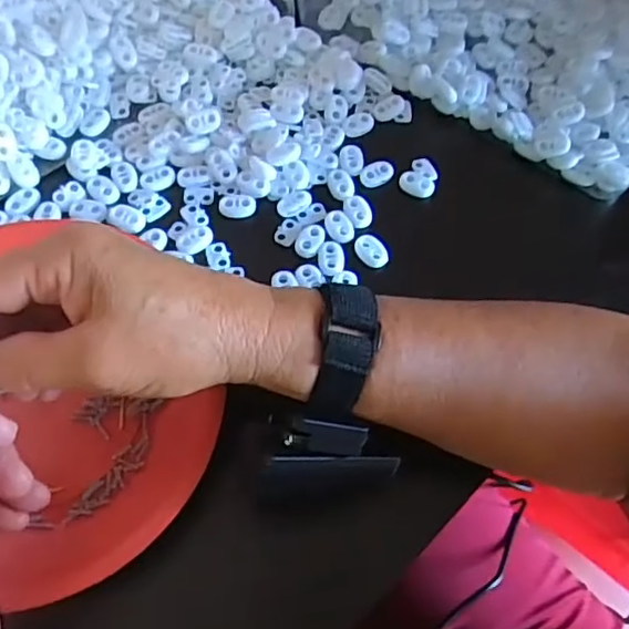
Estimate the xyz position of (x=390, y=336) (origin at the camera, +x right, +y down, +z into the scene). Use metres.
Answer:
(0.032, 0.009, 0.268)

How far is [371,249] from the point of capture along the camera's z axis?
0.378 metres

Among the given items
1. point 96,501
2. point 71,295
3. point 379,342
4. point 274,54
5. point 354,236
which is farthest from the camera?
point 274,54

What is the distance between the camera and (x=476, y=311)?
0.938 ft

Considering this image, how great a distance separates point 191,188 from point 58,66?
118mm

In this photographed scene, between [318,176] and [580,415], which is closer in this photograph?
[580,415]

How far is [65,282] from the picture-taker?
239 millimetres

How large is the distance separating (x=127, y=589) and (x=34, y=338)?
149 millimetres

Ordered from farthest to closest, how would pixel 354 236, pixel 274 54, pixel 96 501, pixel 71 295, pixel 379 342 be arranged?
1. pixel 274 54
2. pixel 354 236
3. pixel 96 501
4. pixel 379 342
5. pixel 71 295

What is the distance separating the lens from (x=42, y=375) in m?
0.240

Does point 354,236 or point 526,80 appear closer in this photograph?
point 354,236

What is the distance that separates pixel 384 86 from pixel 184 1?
5.77 inches

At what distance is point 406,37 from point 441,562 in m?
0.350

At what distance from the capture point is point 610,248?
39.5 centimetres

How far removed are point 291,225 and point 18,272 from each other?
183 mm

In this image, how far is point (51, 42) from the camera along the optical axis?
1.299 ft

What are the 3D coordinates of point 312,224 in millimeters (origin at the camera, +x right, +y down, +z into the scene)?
(-1, -56, 386)

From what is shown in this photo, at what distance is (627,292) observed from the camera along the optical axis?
1.247 ft

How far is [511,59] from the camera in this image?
0.443 meters

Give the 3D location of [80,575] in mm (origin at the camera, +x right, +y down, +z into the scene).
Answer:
(-103, 115, 276)

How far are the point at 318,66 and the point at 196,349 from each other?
0.258m

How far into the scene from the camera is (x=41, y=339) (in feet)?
0.792

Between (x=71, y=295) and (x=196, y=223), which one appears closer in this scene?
(x=71, y=295)
